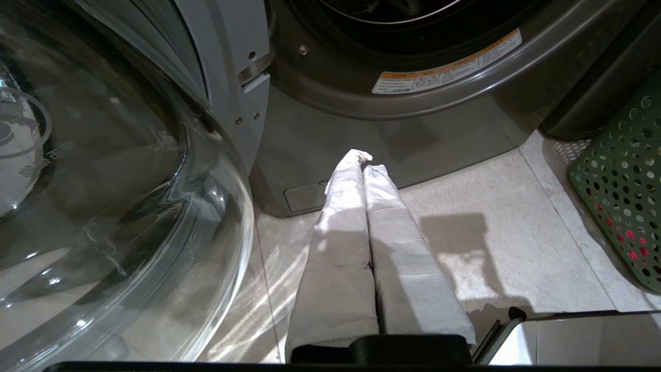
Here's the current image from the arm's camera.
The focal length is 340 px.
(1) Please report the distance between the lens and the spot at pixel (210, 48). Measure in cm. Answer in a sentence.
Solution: Looking through the camera, the spot at pixel (210, 48) is about 24.9 centimeters away.
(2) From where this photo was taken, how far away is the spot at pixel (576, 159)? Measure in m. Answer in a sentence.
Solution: Seen from the camera, the spot at pixel (576, 159) lies at a depth of 0.748 meters.
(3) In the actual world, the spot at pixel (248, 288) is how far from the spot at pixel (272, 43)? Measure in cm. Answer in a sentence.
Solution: As the crow flies, the spot at pixel (248, 288) to the spot at pixel (272, 43) is 51.1 centimeters.
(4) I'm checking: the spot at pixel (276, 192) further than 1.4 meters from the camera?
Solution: no
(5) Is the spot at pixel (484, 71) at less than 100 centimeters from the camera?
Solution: yes
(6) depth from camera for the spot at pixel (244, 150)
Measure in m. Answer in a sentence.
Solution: The spot at pixel (244, 150) lies at roughly 0.351 meters from the camera.
